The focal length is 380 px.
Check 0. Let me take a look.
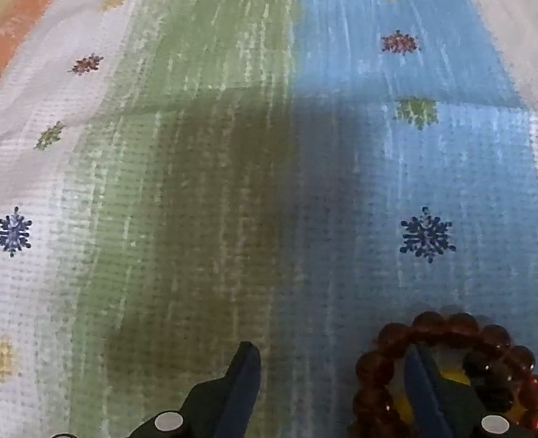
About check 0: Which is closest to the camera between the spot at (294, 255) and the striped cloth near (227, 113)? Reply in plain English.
The spot at (294, 255) is closer.

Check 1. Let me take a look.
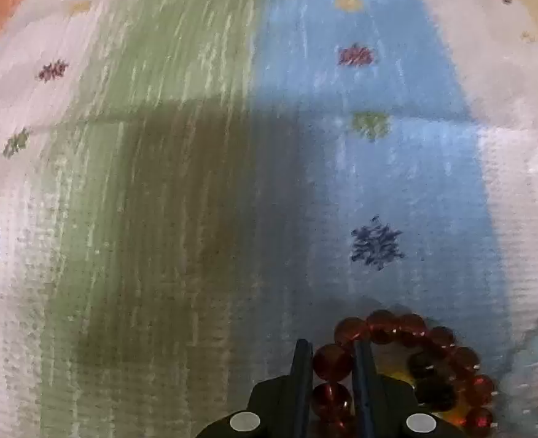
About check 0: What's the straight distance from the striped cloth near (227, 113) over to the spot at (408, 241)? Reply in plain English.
approx 4 inches

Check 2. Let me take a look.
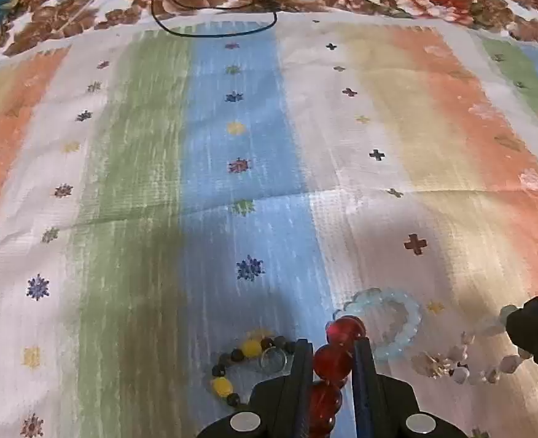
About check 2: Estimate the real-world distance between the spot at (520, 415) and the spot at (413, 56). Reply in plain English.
It's about 20 inches.

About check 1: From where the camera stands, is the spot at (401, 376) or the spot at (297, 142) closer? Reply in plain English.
Should be the spot at (401, 376).

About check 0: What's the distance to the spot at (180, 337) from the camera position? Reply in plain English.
5 inches from the camera.

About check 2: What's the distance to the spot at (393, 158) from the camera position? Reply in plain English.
Depth: 15 inches.

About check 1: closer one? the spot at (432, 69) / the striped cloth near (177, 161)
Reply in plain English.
The striped cloth near (177, 161) is closest.

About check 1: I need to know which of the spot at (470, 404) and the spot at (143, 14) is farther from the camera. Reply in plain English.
It's the spot at (143, 14).

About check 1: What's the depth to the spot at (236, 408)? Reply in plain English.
The spot at (236, 408) sits about 5 inches away.

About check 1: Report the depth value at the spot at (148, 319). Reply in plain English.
I'd say 5 inches.

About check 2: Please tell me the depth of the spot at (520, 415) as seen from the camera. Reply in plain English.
I'd estimate 8 inches.

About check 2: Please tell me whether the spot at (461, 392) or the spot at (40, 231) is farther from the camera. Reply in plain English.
It would be the spot at (40, 231).

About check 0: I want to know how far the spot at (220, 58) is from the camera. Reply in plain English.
7 inches.

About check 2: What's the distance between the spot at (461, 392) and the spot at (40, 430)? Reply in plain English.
Close to 13 inches.

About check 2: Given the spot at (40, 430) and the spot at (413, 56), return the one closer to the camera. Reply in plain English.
Closer: the spot at (40, 430)

